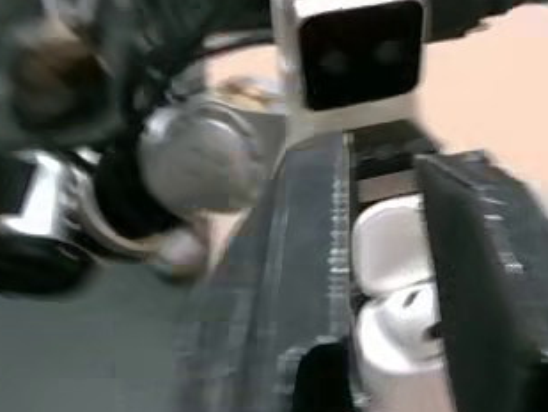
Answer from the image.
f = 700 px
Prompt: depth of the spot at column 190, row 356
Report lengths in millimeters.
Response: 63 millimeters

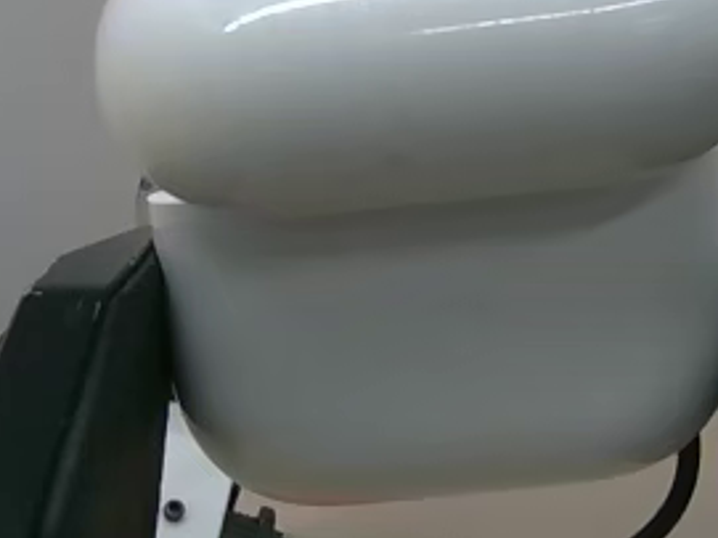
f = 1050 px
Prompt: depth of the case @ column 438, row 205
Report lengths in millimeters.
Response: 85 millimeters

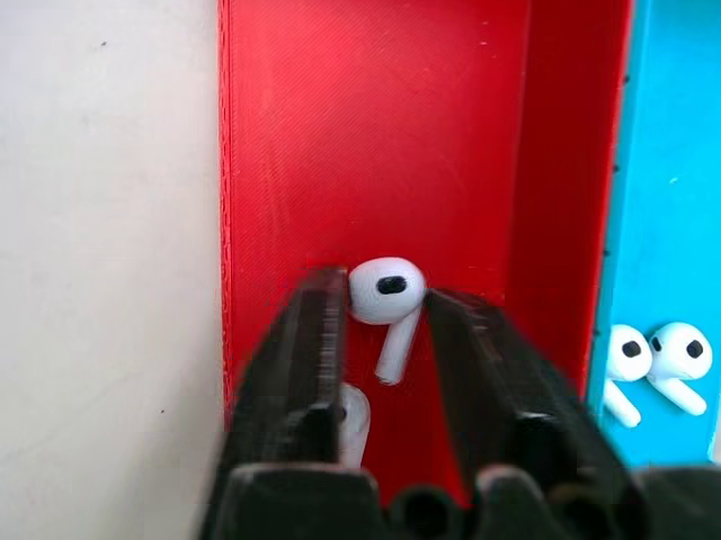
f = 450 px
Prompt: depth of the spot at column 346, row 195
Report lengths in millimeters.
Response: 112 millimeters

